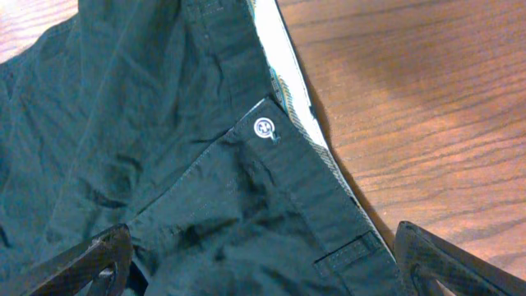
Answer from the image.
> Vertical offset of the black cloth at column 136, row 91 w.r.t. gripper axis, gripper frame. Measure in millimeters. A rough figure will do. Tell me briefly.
10 millimeters up in the tool frame.
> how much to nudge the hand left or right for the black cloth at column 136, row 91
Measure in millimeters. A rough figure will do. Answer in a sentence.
That's 128 millimeters to the left.
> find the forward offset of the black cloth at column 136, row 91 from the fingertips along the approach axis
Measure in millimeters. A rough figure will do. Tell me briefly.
196 millimeters or so.
